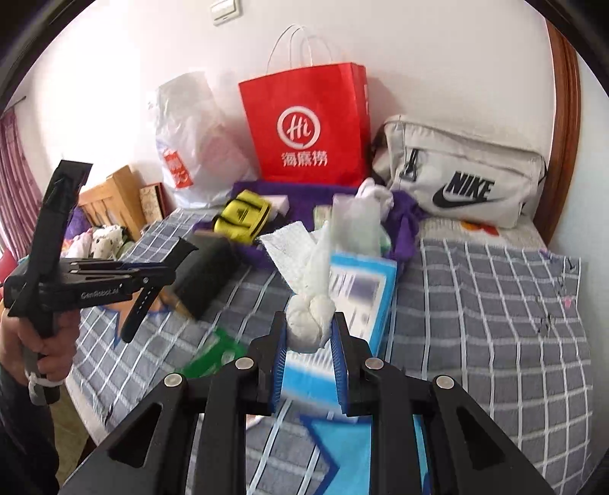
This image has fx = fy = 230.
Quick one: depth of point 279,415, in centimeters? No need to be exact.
~19 cm
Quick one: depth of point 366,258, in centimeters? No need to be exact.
~25 cm
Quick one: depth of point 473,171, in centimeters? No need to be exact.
~31 cm
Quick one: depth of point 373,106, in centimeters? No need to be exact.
~42 cm
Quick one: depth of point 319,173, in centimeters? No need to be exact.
~44 cm
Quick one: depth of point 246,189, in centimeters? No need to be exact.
~48 cm
